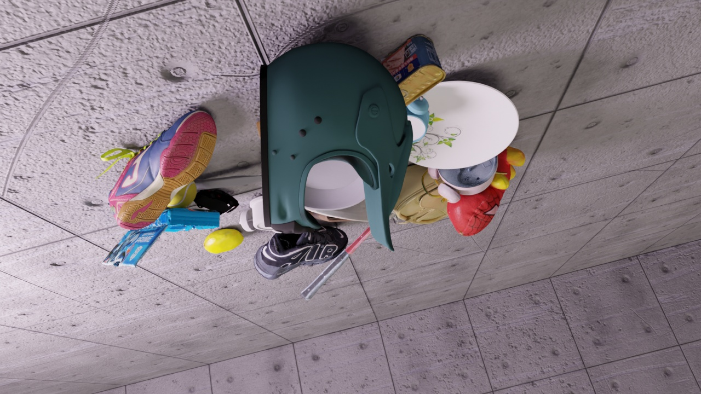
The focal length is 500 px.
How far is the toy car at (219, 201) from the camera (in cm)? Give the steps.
Edge pixels: (196, 193), (237, 206)
Actual size ~ 8.4 cm
Size in the image = sqrt((237 - 196)**2 + (206 - 193)**2) = 43 px
Depth = focal length * actual size / size in the image = 500 * 8.4 / 43 = 97.7 cm
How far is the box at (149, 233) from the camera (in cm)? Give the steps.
Edge pixels: (103, 263), (216, 211)
Actual size ~ 22.7 cm
Size in the image = sqrt((216 - 103)**2 + (263 - 211)**2) = 124 px
Depth = focal length * actual size / size in the image = 500 * 22.7 / 124 = 91.5 cm
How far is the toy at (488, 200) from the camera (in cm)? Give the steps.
Edge pixels: (453, 225), (525, 157)
Actual size ~ 21.3 cm
Size in the image = sqrt((525 - 453)**2 + (225 - 157)**2) = 99 px
Depth = focal length * actual size / size in the image = 500 * 21.3 / 99 = 107.6 cm
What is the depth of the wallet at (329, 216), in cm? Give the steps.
Edge pixels: (307, 210), (351, 220)
Actual size ~ 10.5 cm
Size in the image = sqrt((351 - 307)**2 + (220 - 210)**2) = 45 px
Depth = focal length * actual size / size in the image = 500 * 10.5 / 45 = 116.7 cm
